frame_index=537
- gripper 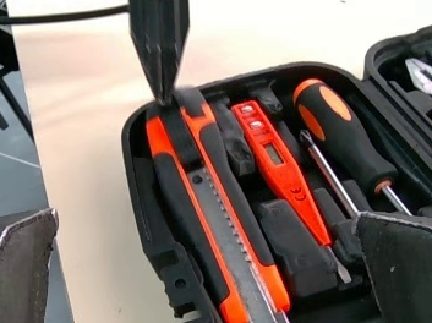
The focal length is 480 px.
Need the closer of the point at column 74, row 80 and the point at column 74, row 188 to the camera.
point at column 74, row 188

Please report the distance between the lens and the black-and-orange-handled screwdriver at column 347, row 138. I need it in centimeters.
26.0

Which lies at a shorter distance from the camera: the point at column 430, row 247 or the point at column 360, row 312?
point at column 430, row 247

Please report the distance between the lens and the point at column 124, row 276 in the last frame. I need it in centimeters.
23.4

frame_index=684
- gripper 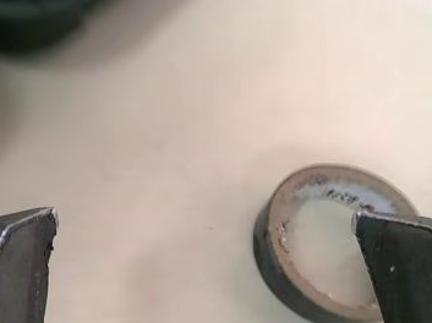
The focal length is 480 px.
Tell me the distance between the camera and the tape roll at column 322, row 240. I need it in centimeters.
15.3

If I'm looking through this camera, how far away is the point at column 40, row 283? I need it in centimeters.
8.8

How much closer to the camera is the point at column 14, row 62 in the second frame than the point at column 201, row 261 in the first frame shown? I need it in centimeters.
5.1

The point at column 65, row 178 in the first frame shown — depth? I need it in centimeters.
28.2

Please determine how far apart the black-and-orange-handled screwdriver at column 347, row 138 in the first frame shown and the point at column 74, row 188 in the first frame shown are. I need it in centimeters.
15.3

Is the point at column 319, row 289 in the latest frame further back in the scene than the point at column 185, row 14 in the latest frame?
No.

